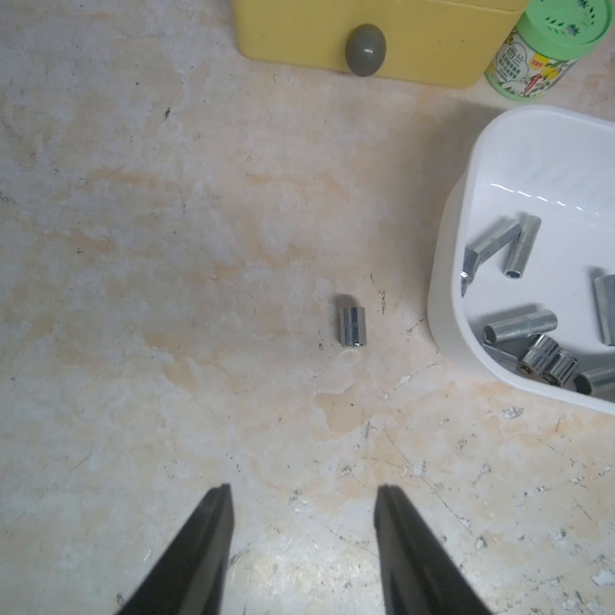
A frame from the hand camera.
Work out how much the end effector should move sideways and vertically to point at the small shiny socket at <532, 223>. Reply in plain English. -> In its own frame, the gripper should go toward the small shiny socket at <532, 223> by 16.7 cm to the right and 2.5 cm up.
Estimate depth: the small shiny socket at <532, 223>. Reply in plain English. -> The small shiny socket at <532, 223> appears at a camera distance of 26.0 cm.
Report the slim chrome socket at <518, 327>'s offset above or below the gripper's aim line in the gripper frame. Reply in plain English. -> The TCP, moving up or down in the gripper frame to center on the slim chrome socket at <518, 327>, needs to go 3.2 cm down.
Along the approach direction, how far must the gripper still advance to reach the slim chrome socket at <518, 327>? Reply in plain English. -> The approach depth from the fingertips to the slim chrome socket at <518, 327> is about 14.8 cm.
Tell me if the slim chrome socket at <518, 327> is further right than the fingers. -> yes
